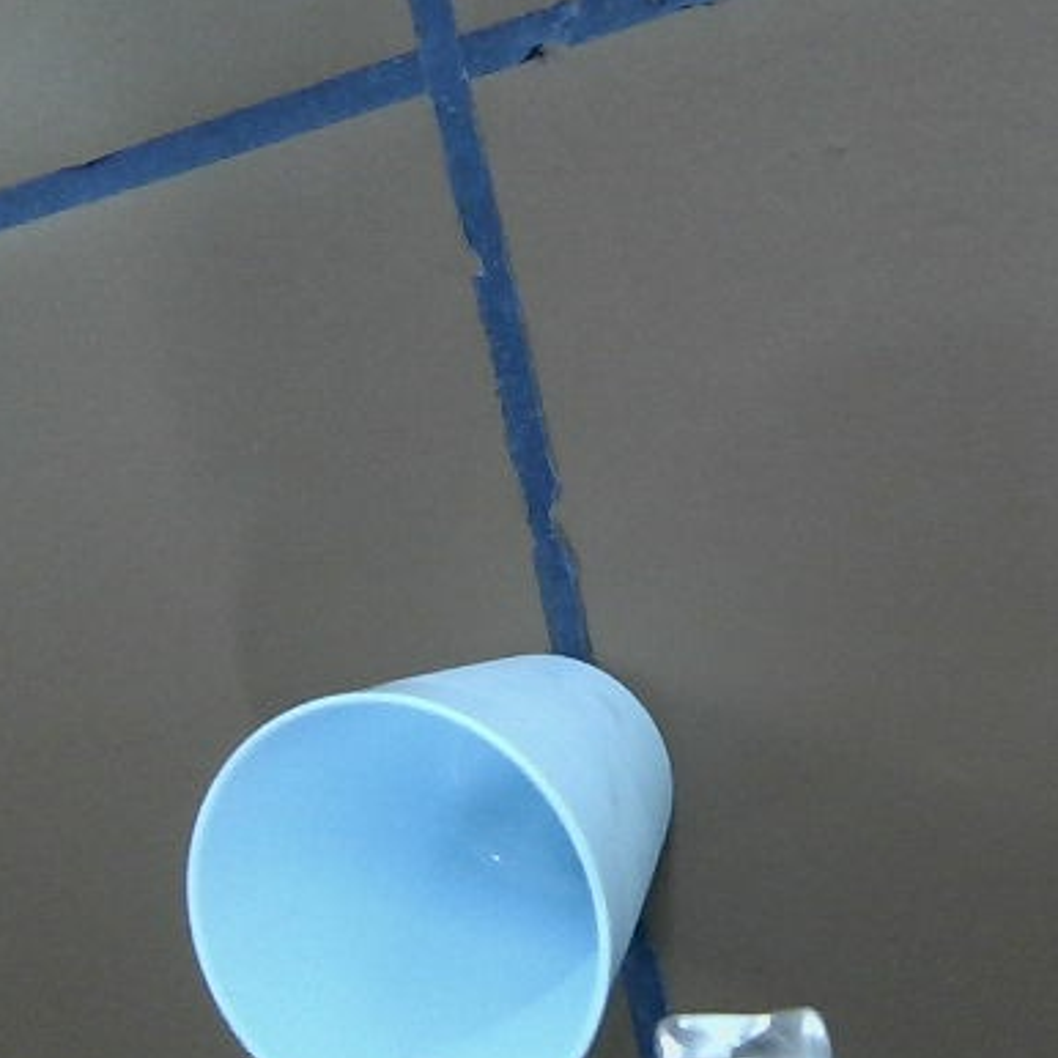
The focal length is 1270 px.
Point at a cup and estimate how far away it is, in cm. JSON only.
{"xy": [420, 864], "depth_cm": 27.1}
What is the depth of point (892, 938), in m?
0.271
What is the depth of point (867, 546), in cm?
26.5
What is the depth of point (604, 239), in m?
0.274
